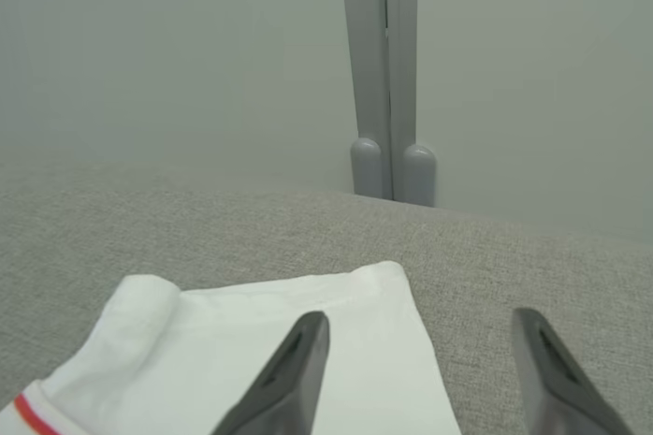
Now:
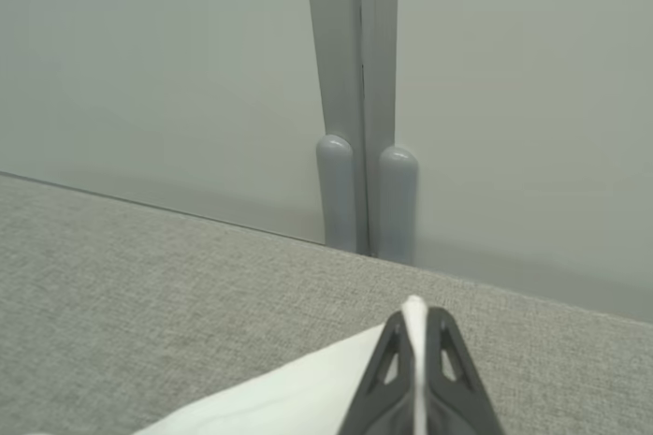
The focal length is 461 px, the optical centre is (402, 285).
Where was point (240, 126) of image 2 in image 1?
[286, 132]
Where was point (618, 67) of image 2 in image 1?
[598, 68]
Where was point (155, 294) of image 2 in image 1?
[263, 213]
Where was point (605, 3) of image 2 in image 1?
[583, 17]
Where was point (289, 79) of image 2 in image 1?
[329, 91]
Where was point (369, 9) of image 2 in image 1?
[396, 31]
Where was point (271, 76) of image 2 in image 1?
[315, 88]
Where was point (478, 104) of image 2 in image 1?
[486, 104]
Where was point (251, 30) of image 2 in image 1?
[299, 51]
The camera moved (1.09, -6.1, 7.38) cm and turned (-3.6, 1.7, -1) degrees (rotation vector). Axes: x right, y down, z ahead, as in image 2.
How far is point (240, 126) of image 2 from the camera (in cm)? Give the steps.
Match in image 1: (286, 132)
Lens distortion: small
Without the rotation = (286, 132) rotated by (3.6, -1.7, 1) degrees = (271, 96)
Shift in x = 271 − 240 = 31 px
Pixels from centre = 271 − 402 = -131 px
Depth = (focal length × move right − pixels from centre × move ahead) / shift = (461 × 1.09 − (-131) × 7.38) / 31 = (502.49 − (-966.78)) / 31 = 1469.27 / 31 = 47.4 cm
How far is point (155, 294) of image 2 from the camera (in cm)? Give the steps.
Match in image 1: (263, 213)
Lens distortion: small
Without the rotation = (263, 213) rotated by (3.6, -1.7, 1) degrees = (248, 180)
Shift in y = 180 − 294 = -114 px
Pixels from centre = 180 − 285 = -105 px
Depth = (focal length × move down − pixels from centre × move ahead) / shift = (461 × (-6.1) − (-105) × 7.38) / (-114) = (-2812.1 − (-774.9)) / (-114) = -2037.2 / (-114) = 17.9 cm
